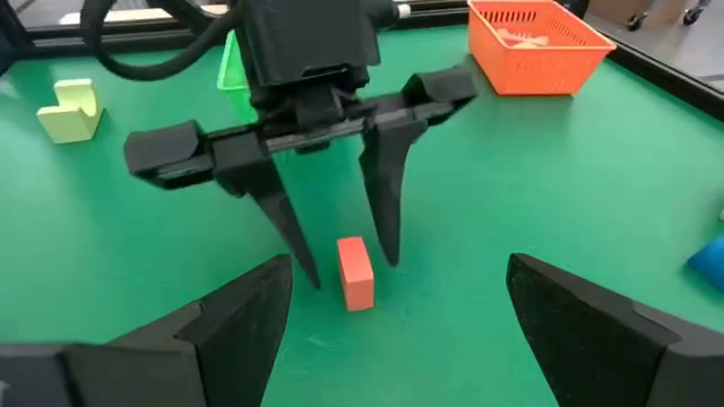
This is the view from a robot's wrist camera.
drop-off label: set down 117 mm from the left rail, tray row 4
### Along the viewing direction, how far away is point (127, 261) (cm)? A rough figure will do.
Around 23 cm.

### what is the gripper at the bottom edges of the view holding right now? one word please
nothing

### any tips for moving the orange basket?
keep it upright so nothing spills

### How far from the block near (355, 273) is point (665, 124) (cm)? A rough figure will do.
I'd say 36 cm.

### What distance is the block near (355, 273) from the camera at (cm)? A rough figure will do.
19 cm or so.

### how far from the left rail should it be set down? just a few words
117 mm

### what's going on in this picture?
a black robot gripper is hovering over a small red-orange block on a green surface, with an orange basket and a few other items around it.

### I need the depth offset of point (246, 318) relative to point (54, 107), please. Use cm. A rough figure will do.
Looks like -23 cm.

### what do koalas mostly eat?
koalas mostly eat eucalyptus leaves.

